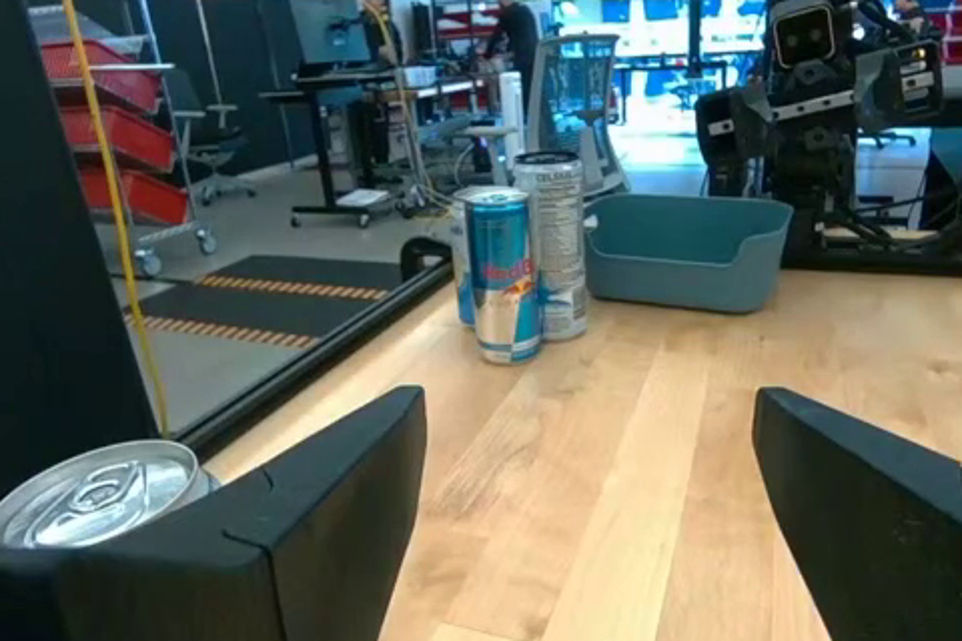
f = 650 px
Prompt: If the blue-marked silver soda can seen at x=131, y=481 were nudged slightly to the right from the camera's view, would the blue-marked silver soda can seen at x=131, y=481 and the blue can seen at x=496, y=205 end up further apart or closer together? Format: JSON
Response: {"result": "closer together"}

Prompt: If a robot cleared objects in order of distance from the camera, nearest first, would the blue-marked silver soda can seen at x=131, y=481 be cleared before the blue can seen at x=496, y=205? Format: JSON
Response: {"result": "yes"}

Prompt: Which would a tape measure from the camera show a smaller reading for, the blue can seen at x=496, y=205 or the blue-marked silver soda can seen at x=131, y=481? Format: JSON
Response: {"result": "the blue-marked silver soda can"}

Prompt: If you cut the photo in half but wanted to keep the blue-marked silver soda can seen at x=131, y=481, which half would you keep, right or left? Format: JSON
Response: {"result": "left"}

